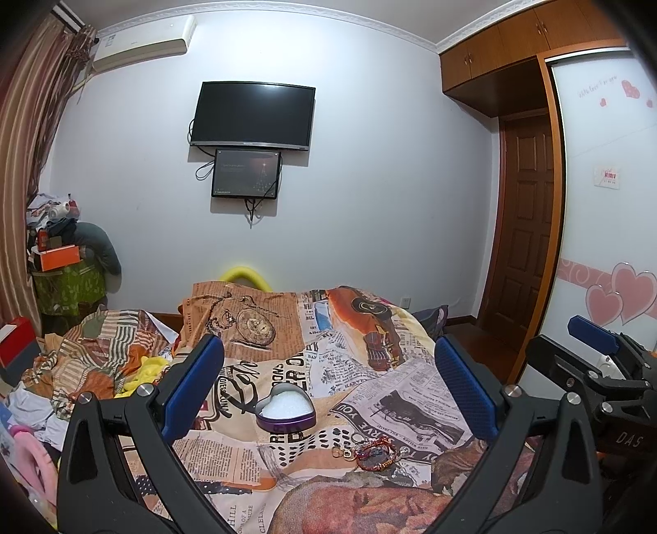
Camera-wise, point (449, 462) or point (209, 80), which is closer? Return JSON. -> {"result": "point (449, 462)"}
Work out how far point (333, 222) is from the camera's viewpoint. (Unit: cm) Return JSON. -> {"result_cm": 163.3}
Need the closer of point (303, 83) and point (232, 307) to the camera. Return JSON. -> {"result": "point (232, 307)"}
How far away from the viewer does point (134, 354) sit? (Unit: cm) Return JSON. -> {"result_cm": 69.6}
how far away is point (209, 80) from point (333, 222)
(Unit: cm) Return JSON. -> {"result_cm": 131.4}
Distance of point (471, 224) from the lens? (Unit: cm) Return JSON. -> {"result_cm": 196.0}
